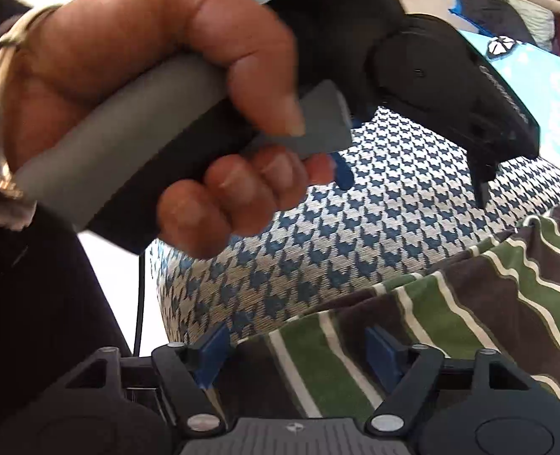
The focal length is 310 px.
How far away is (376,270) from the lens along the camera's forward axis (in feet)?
0.660

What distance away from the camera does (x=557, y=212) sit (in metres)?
0.206

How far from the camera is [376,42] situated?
0.102m

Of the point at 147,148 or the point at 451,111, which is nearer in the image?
the point at 147,148

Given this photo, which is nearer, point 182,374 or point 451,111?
point 182,374

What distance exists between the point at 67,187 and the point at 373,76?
119mm

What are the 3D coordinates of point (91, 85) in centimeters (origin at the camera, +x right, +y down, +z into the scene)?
(-5.0, -3.9, 6.6)

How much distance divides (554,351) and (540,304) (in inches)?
1.31

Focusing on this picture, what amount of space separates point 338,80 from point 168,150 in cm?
7.7

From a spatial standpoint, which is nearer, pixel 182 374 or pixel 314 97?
pixel 182 374

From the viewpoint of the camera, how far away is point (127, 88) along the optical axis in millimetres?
73

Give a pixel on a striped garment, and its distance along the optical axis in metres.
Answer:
[482,314], 0.152 metres

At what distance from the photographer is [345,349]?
0.140m

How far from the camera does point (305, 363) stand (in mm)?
137

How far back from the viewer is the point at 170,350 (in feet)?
0.281

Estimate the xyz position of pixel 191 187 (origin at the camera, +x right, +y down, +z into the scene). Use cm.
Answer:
(-2.4, -1.1, 8.3)

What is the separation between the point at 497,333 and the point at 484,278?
1.58 inches

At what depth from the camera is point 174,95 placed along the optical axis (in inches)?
3.00
